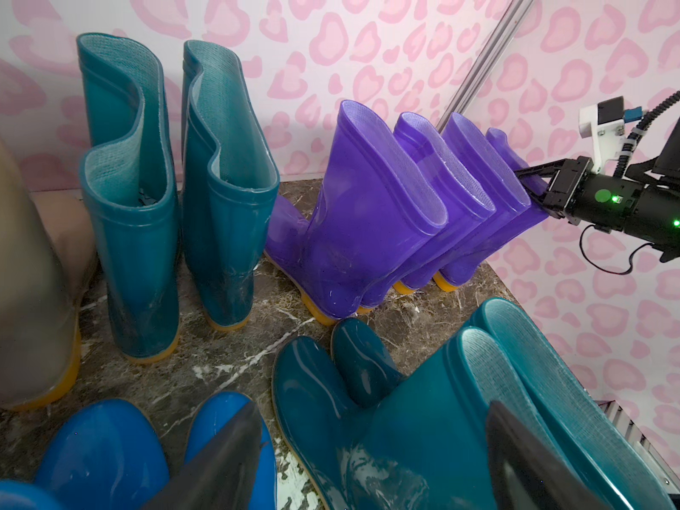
fingertip advance needed to reach the dark teal rain boot near x=127, y=167 (inches): 4.3
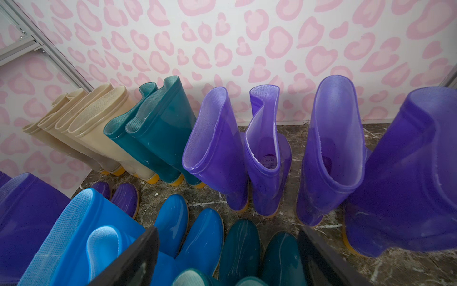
fingertip advance needed to reach the corner purple boot near x=213, y=157 (inches): 5.2
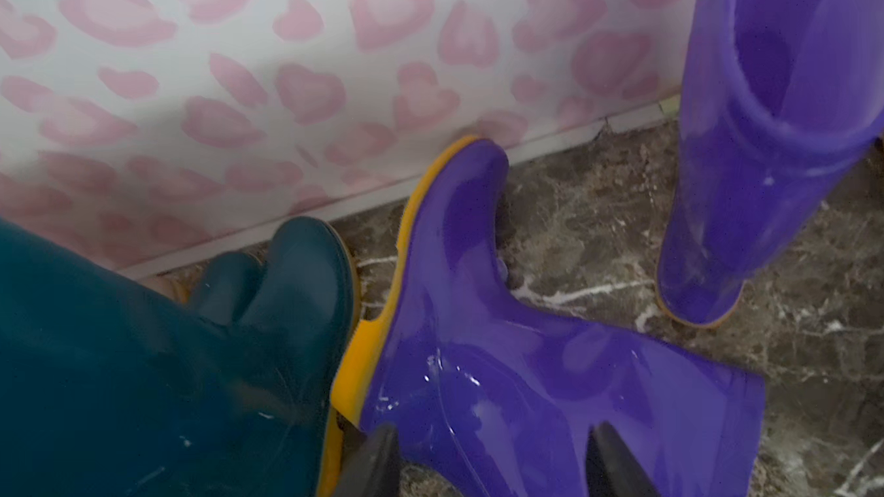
fingertip advance needed to reach the dark teal rain boot near x=98, y=435 (inches): 2.6
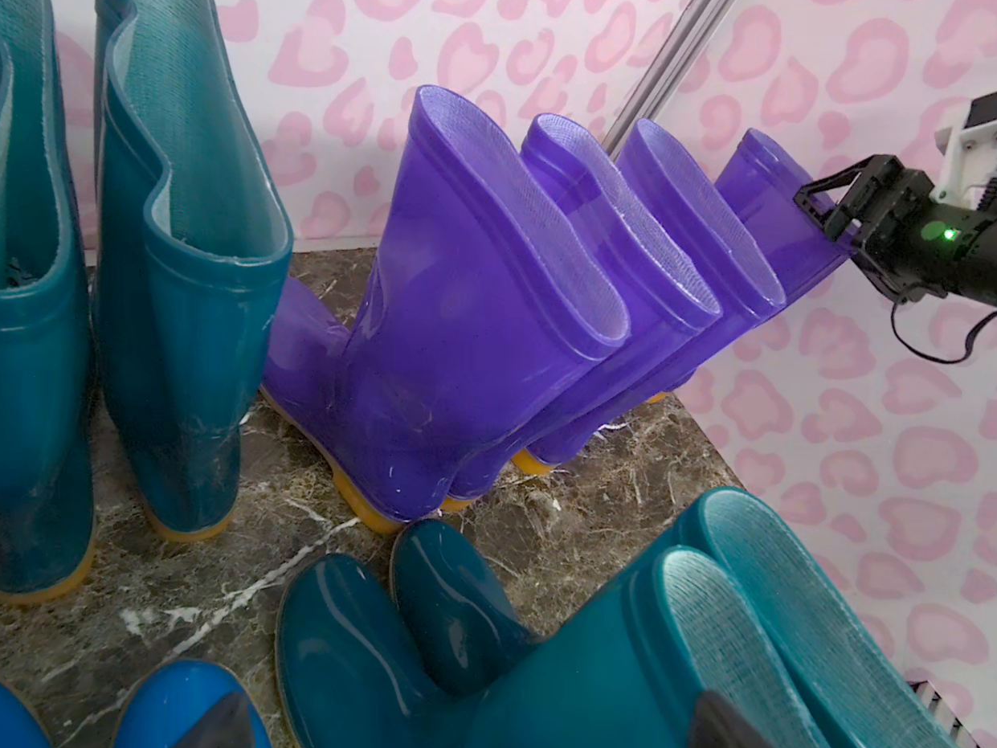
fingertip advance needed to reach the purple boot near x=493, y=312 (inches): 7.8
